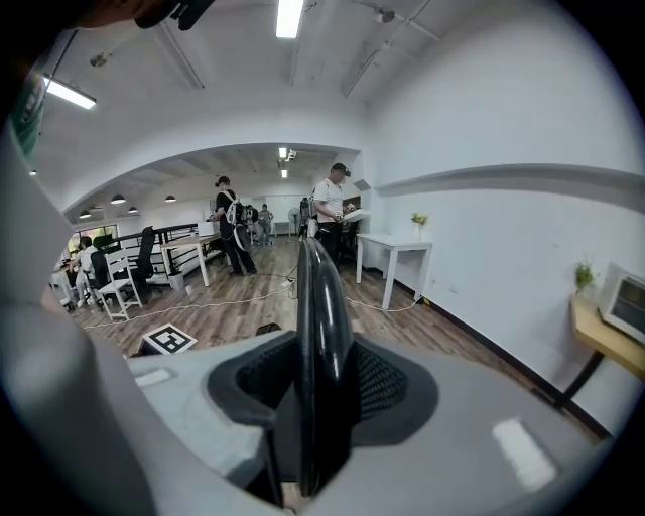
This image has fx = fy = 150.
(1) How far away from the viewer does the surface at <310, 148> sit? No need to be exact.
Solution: The z-distance from the camera to the surface at <310, 148> is 2.3 m.
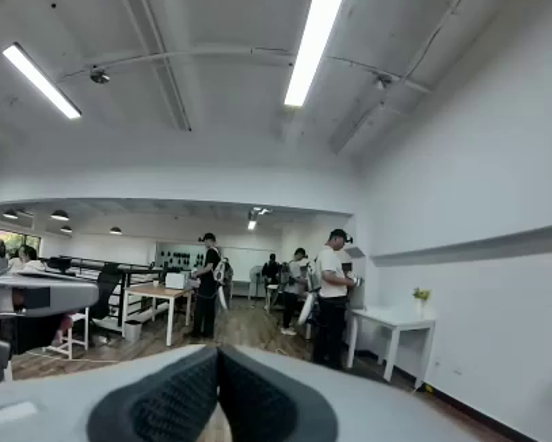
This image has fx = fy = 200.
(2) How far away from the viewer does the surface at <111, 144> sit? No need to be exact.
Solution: The z-distance from the camera to the surface at <111, 144> is 2.9 m.
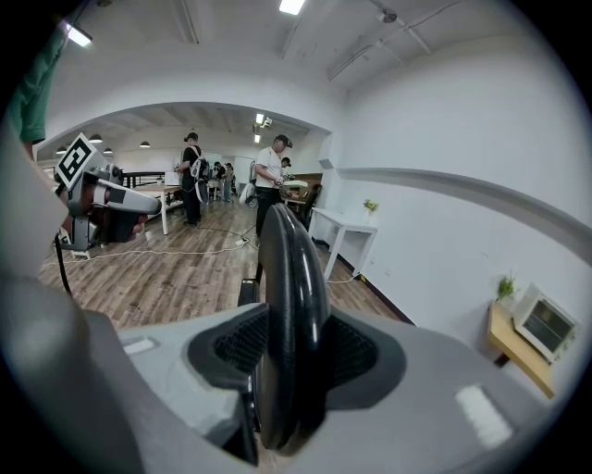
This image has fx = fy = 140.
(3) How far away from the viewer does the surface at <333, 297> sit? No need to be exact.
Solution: The z-distance from the camera to the surface at <333, 297> is 1.5 m.
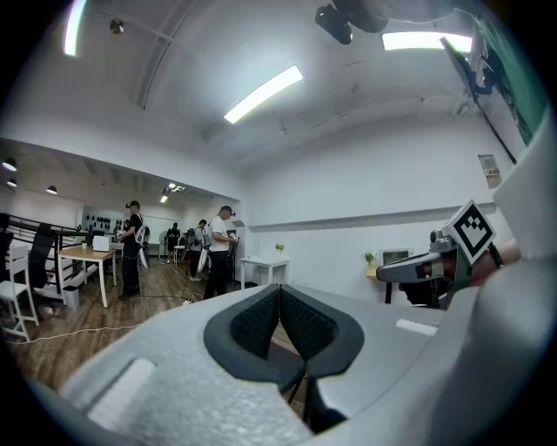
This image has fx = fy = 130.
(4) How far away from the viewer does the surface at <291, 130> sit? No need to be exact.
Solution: The z-distance from the camera to the surface at <291, 130> is 2.3 m.
